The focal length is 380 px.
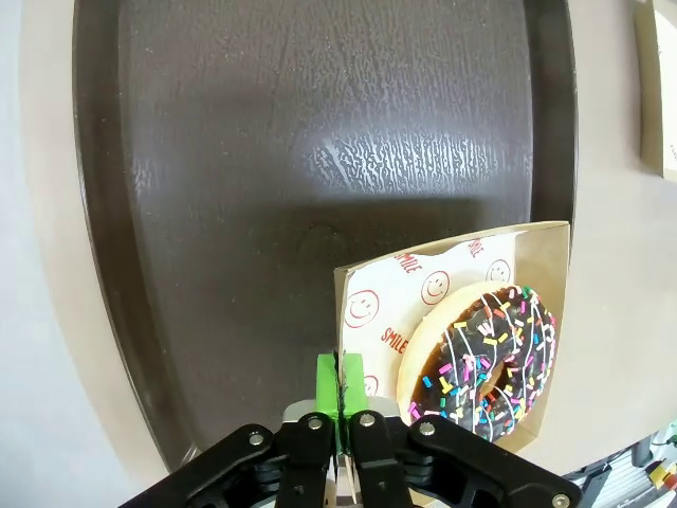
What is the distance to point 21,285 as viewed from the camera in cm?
21.7

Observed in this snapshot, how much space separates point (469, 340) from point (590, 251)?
16.5 centimetres

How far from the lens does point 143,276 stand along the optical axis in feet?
0.73

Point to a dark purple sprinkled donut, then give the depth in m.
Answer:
(487, 361), 0.160 m

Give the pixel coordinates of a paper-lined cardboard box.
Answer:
(370, 302)

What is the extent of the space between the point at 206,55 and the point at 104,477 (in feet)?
1.23

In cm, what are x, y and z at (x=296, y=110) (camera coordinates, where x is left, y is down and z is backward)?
(2.3, -8.2, -20.0)

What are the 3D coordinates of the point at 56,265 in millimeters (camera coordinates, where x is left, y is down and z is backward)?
(195, 4, -215)

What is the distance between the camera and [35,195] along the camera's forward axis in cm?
20.0

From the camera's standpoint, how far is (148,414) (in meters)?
0.23

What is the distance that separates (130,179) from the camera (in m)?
0.20

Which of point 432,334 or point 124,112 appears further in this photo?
point 124,112

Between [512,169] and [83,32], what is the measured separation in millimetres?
269

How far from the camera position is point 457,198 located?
222 mm

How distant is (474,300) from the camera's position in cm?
16.4

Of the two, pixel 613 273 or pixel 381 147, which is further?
pixel 613 273

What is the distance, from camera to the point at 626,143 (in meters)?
0.22

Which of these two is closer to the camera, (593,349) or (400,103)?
(400,103)

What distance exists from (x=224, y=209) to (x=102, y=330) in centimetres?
13.0
